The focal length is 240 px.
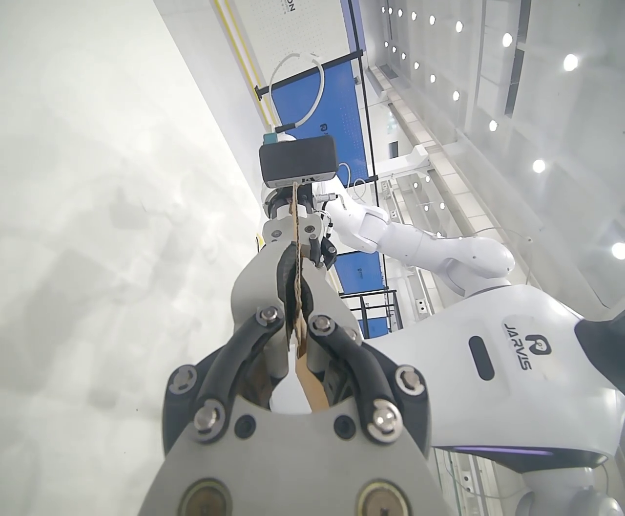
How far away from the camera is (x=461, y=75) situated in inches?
158.61

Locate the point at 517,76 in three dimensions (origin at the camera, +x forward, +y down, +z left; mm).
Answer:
(3071, -2719, -3210)

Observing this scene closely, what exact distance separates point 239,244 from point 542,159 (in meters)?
4.710

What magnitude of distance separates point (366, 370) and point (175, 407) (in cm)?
5.6

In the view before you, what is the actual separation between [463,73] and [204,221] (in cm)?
582.9

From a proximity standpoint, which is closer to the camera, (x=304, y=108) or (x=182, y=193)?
(x=182, y=193)

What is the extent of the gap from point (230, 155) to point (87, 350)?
530 mm

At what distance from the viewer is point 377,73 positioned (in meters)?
5.809

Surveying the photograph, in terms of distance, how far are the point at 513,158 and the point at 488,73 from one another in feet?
4.788

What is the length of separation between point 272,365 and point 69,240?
273 millimetres

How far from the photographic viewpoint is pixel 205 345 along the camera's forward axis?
16.04 inches

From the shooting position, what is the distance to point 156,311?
32.1 centimetres

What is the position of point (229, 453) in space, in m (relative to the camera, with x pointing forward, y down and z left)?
(0.052, 0.044, 0.016)

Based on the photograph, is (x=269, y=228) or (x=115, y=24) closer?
(x=269, y=228)

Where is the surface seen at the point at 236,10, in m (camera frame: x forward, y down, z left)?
(2.106, -2.457, 0.606)

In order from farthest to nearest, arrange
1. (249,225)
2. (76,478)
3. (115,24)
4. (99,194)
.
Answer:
(249,225) > (115,24) > (99,194) > (76,478)

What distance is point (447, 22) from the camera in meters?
3.841

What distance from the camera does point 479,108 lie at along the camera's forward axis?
12.939 ft

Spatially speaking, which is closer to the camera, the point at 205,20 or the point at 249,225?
the point at 249,225

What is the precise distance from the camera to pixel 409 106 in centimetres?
561.0

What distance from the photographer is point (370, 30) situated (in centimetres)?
512.3

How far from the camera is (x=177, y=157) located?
0.410 metres

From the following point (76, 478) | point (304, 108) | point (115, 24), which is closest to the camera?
point (76, 478)
